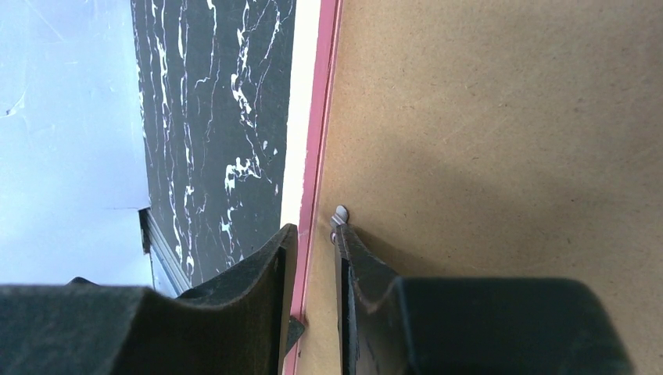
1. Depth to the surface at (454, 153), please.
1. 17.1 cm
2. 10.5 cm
2
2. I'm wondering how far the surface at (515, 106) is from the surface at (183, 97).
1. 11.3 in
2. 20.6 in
1
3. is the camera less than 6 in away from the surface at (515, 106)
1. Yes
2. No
1
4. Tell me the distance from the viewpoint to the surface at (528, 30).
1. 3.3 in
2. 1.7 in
1
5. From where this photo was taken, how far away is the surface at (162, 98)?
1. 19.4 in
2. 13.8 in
2
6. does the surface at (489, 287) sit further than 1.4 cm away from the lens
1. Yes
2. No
1
